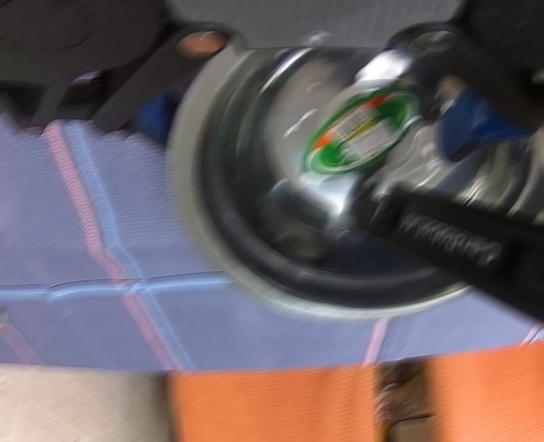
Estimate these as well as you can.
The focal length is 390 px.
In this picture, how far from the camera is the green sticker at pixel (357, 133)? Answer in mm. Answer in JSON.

{"estimate_mm": 140}

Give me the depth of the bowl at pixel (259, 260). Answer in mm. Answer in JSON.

{"estimate_mm": 142}

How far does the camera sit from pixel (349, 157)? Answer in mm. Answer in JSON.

{"estimate_mm": 147}

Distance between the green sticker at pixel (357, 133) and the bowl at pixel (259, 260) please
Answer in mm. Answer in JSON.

{"estimate_mm": 59}

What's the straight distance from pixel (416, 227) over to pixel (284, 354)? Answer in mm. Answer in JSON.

{"estimate_mm": 198}

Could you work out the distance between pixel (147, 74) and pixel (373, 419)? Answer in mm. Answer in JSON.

{"estimate_mm": 690}

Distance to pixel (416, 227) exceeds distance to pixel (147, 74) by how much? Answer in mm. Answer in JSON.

{"estimate_mm": 38}

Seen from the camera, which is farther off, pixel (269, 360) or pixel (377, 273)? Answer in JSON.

{"estimate": "pixel (269, 360)"}

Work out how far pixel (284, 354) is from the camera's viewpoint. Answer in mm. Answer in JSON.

{"estimate_mm": 277}

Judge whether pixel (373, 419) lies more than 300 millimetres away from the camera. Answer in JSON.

{"estimate": true}

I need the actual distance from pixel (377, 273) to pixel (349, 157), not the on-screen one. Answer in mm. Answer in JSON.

{"estimate_mm": 46}

